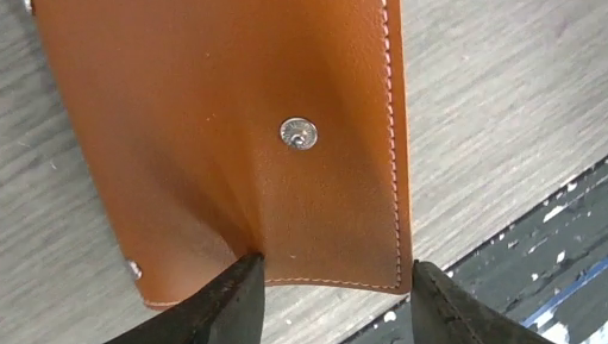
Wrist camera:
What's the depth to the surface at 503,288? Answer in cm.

23.0 centimetres

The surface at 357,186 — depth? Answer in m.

0.136 metres

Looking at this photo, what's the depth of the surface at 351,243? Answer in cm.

14.3 centimetres

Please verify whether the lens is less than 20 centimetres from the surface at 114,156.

yes

